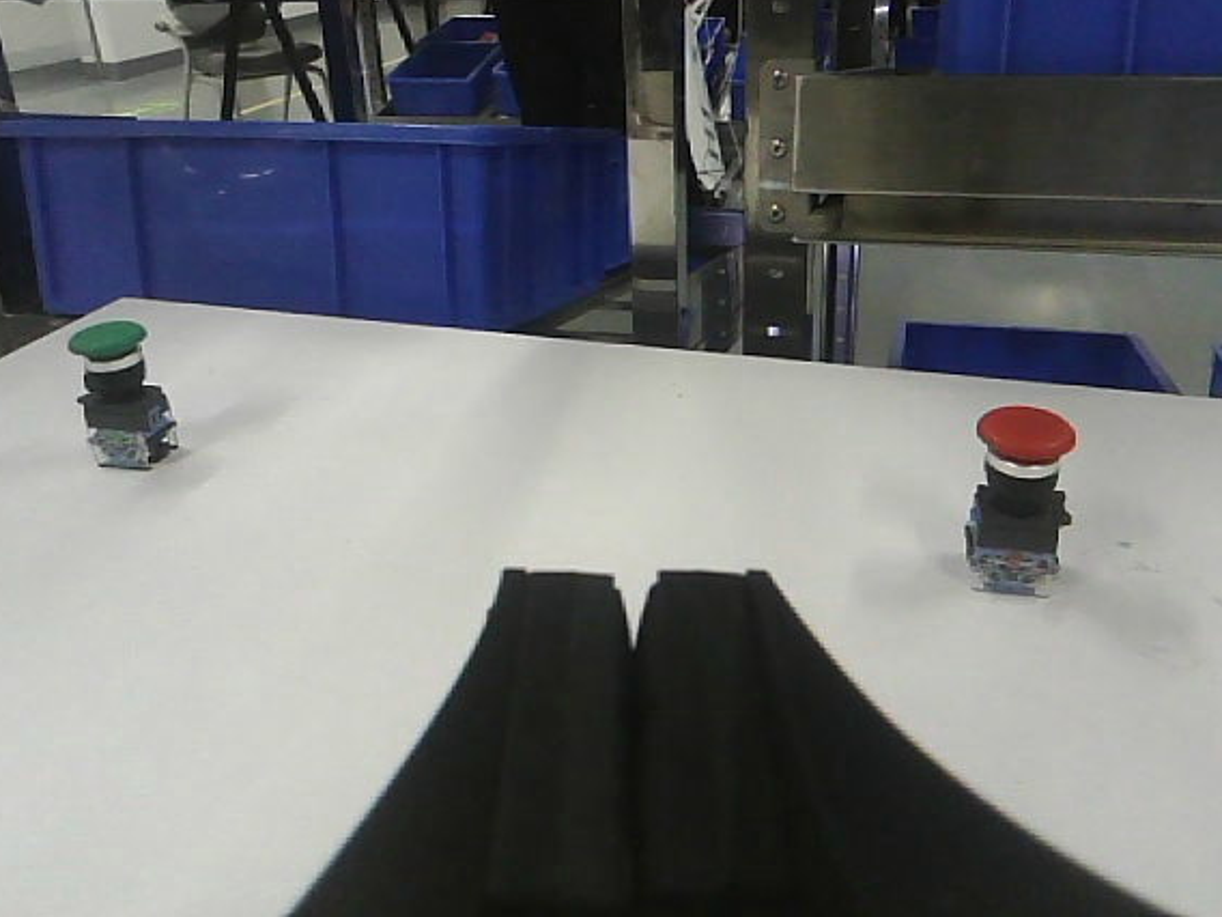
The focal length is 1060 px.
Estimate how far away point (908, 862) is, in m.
0.068
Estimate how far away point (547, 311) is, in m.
0.976
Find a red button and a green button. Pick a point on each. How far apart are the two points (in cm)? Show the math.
Red button: pixel (1018, 433), depth ≈ 43.3 cm
Green button: pixel (110, 341), depth ≈ 56.0 cm
Difference in the image plane ≈ 43.2 cm
Depth difference = 56.0 − 43.3 = 12.7 cm
Straight-line distance = √(difference in the image plane² + depth difference²) = √(43.2² + 12.7²) = 45.0 cm
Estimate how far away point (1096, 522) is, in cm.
49.3
